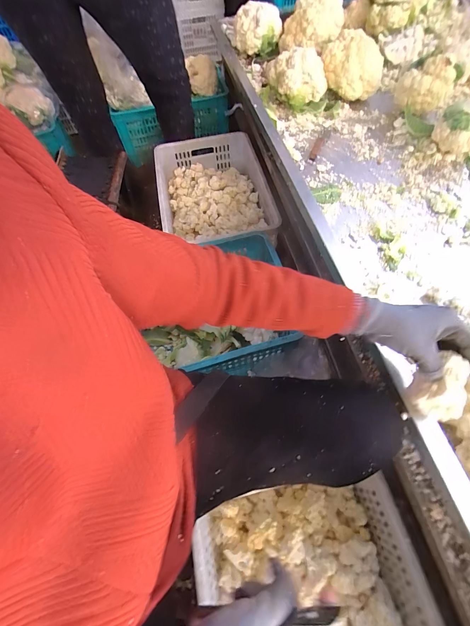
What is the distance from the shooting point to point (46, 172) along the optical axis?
0.143 m

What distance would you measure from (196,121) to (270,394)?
1.386m

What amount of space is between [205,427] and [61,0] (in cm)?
100.7

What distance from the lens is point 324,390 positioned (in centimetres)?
40.5

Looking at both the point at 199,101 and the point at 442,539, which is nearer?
the point at 442,539

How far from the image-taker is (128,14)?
67.7 centimetres

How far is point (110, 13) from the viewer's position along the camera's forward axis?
67.0cm

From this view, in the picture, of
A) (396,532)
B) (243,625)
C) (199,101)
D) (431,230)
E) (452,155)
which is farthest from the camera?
(199,101)

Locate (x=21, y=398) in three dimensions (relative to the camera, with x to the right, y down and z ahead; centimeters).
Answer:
(-11.1, 4.5, 14.4)

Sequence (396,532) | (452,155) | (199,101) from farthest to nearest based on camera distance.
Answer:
(199,101)
(452,155)
(396,532)

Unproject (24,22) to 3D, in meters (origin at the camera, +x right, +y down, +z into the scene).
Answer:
(-0.517, -0.714, 0.680)

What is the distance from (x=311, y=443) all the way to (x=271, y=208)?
2.563ft

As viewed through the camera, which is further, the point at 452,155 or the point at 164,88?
the point at 164,88

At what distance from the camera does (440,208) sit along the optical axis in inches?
26.19

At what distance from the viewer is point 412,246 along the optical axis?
62.7 centimetres

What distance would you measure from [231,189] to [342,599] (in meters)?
1.163

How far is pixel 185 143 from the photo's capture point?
43.43 inches

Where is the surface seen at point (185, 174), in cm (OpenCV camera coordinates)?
(-20.7, -57.6, 114.9)

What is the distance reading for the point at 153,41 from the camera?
78.5cm

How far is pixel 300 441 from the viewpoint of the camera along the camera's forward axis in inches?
15.35

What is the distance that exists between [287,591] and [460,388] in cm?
29.0

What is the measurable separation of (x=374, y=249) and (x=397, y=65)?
819 millimetres
